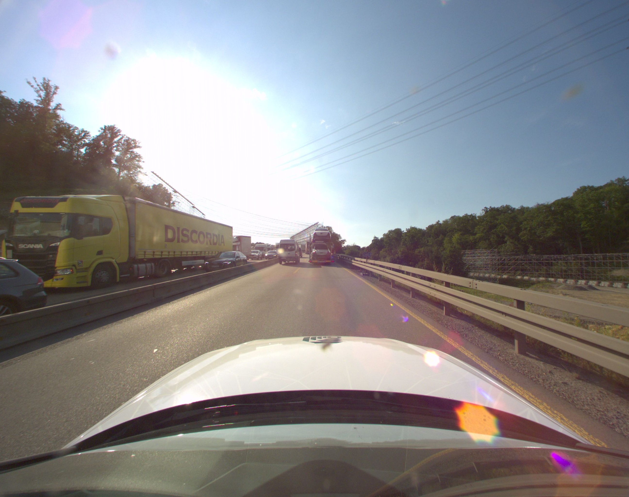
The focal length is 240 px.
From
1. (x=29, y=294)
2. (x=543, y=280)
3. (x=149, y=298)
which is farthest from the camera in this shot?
(x=543, y=280)

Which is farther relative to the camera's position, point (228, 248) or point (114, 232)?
point (228, 248)

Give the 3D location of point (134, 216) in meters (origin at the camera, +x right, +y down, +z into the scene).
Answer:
(-8.79, -1.42, 11.20)

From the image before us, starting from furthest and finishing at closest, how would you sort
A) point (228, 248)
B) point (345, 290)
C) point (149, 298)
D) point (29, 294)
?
point (228, 248), point (345, 290), point (149, 298), point (29, 294)

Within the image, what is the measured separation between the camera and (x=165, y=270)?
1365 cm

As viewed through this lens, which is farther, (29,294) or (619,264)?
(619,264)

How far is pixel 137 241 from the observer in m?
11.4

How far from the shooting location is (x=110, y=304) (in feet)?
18.2

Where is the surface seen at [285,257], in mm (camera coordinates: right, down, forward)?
(-3367, 1066, 24061)

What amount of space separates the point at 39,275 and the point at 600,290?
94.1 meters

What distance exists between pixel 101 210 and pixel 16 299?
6.25m

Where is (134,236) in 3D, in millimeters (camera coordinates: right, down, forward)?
(-8773, -498, 11180)

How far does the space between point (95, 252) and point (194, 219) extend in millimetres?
7876

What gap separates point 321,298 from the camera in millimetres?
7373

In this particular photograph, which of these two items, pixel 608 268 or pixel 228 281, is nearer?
pixel 228 281

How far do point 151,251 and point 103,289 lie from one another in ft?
10.9

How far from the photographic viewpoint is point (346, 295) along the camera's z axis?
7707 millimetres

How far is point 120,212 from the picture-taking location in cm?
1052

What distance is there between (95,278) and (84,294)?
4.28ft

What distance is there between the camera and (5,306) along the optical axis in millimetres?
4556

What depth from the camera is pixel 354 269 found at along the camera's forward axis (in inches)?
714

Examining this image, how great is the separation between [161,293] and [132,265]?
5570 millimetres

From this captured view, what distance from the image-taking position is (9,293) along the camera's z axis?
4.58m
